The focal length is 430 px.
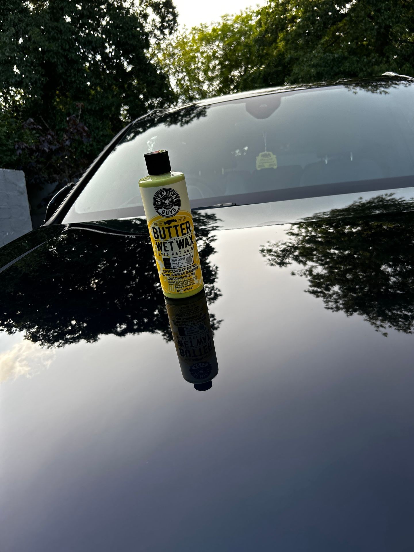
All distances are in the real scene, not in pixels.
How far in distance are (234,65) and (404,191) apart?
30.8 m

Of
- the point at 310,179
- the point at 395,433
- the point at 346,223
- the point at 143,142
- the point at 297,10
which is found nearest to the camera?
the point at 395,433

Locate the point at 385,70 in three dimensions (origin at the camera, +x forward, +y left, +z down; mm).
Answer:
(13906, -5830, -6702)

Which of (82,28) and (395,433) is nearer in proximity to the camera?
(395,433)

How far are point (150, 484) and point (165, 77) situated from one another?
70.0 ft

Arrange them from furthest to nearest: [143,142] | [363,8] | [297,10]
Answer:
[297,10], [363,8], [143,142]

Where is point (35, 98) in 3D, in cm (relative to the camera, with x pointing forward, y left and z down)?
(1570, 632, -653)

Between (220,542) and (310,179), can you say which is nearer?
(220,542)

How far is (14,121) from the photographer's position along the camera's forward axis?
41.6ft

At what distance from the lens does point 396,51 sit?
47.7 feet

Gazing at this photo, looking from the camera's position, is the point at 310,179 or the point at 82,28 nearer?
the point at 310,179

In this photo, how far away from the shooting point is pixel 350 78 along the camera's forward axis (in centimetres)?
200

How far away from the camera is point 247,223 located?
4.39ft

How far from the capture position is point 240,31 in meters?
28.5

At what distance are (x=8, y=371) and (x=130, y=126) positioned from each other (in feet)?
5.29

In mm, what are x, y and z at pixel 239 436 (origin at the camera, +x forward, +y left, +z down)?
(553, -42, 208)

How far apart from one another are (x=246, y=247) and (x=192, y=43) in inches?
1342

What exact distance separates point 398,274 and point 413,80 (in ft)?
4.90

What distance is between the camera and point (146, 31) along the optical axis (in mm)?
18953

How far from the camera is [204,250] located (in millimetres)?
1186

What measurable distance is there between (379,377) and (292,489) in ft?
0.78

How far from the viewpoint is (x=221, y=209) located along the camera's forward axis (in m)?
1.51

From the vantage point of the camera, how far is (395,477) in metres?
0.47
